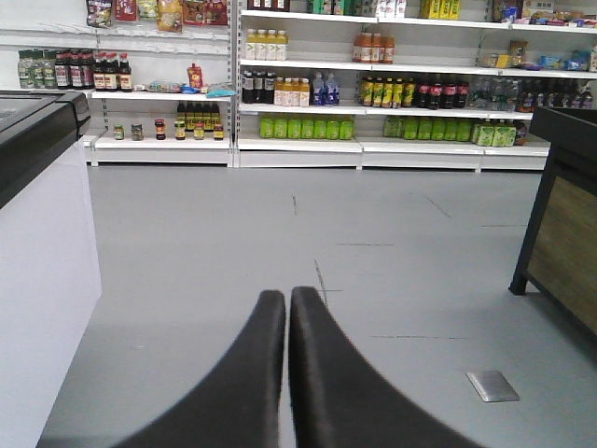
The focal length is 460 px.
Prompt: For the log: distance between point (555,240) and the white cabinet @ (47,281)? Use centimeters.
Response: ~161.4 centimeters

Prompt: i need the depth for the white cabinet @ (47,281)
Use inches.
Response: ~32.0 inches

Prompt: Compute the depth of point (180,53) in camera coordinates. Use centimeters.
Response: ~324.9 centimeters

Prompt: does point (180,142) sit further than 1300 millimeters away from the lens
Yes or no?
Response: yes

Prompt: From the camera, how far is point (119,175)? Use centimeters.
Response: ~292.1 centimeters

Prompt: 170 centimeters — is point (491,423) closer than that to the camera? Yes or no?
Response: yes

